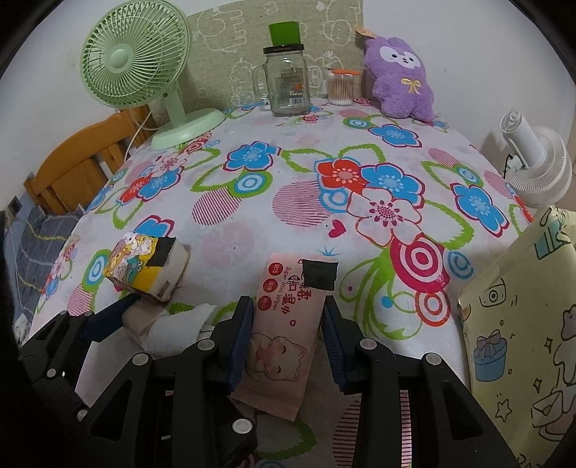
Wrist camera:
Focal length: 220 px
Guess how far the cotton-swab tub located at (x=340, y=88) is from the lens. Give it in centimeters. Number only. 36.1
Given 10 centimeters, is the flowered cloth located at (x=288, y=180) nearer the camera than that? no
Measure the straight-line distance from the purple plush toy located at (x=399, y=79) to the cotton-swab tub located at (x=340, y=88). Give it in centimeters. Number only. 12.7
Tell me if the purple plush toy located at (x=399, y=79) is nearer to the camera than 70 centimeters. yes
camera to the spot at pixel (x=250, y=224) distance pls
Give it in centimeters. Number only. 19.2
Estimate depth: the spot at pixel (x=403, y=373). Give it in centimeters. Number only. 6.3
What's the depth of the spot at pixel (x=208, y=131) in this frame? Give it in centimeters. Number only. 37.0
quick q: the spot at pixel (x=165, y=223) under 13 centimeters from the cam? no
